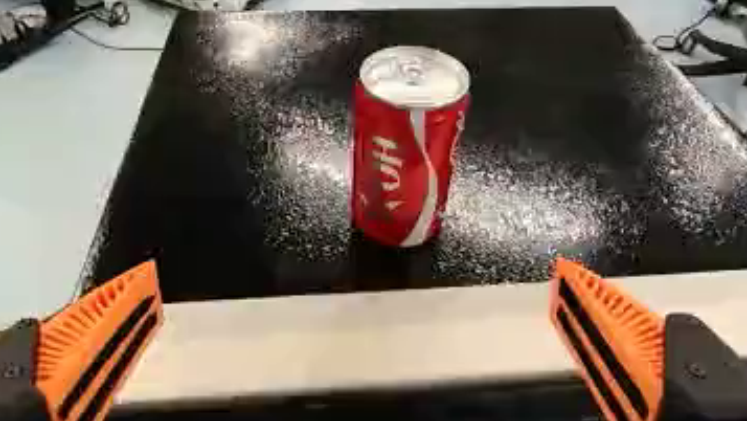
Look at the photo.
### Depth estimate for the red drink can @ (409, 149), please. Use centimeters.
Measured from the camera, the red drink can @ (409, 149) is 24.6 centimeters away.

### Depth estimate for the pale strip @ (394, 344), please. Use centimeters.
Measured from the camera, the pale strip @ (394, 344) is 25.4 centimeters away.

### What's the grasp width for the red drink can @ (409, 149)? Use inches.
A grasp on the red drink can @ (409, 149) requires a jaw opening of about 2.2 inches.

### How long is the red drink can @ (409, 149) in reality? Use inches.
From one end to the other, the red drink can @ (409, 149) is roughly 4.6 inches.

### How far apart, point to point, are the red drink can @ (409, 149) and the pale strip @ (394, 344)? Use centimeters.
The 3D distance between the red drink can @ (409, 149) and the pale strip @ (394, 344) comes to 9.9 centimeters.

